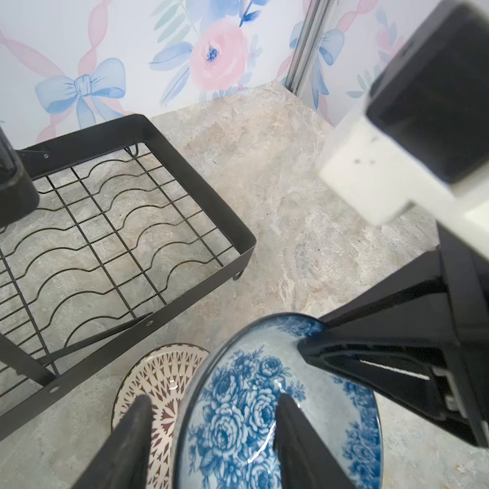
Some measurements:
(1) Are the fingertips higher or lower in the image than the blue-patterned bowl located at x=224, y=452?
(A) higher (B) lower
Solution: (A)
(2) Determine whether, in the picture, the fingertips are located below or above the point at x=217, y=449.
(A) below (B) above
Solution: (B)
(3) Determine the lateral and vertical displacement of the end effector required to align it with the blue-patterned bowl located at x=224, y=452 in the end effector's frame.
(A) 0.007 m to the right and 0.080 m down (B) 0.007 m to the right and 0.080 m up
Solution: (A)
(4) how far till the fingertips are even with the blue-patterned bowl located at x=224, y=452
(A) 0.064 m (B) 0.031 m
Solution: (B)
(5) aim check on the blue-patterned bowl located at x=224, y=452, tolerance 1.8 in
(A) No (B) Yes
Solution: (A)
